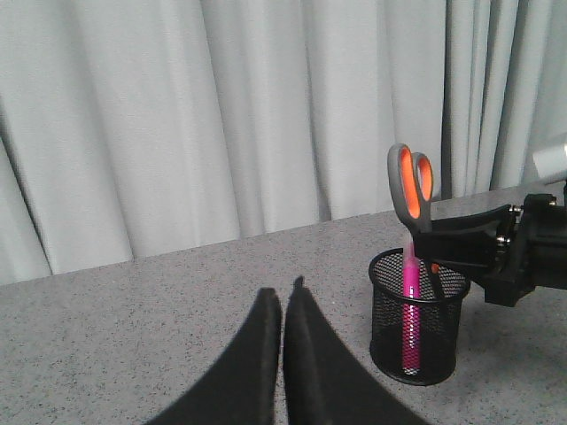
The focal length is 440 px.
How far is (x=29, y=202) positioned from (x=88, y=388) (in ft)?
0.864

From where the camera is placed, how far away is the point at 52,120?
520 millimetres

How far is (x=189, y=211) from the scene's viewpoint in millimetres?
635

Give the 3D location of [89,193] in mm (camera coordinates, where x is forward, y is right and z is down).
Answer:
(570, -253, -2)

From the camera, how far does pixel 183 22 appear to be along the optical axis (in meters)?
0.513

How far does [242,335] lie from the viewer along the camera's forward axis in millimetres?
86

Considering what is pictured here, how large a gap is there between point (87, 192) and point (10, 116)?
12.4 centimetres

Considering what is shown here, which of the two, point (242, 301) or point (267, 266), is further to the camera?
point (267, 266)

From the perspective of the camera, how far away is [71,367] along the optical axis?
0.443 m

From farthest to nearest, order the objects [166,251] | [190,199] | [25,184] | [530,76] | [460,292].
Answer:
1. [530,76]
2. [166,251]
3. [190,199]
4. [25,184]
5. [460,292]

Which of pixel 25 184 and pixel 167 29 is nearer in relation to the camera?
pixel 167 29

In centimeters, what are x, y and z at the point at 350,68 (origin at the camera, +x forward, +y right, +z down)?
(62.5, 9.4, -18.0)

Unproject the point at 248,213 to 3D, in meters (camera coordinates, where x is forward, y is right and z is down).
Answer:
(0.681, -0.056, 0.030)

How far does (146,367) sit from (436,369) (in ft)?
0.909

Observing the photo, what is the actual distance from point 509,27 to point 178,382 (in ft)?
2.360

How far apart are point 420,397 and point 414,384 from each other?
0.042 feet

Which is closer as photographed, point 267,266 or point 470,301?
point 470,301

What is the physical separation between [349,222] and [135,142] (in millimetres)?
346

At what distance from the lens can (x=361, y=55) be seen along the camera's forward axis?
61.7 cm

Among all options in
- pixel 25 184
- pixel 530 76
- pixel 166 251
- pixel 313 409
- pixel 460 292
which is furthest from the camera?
pixel 530 76

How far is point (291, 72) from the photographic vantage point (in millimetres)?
604

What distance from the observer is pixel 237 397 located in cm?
6.6

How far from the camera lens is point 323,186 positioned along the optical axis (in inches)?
28.05
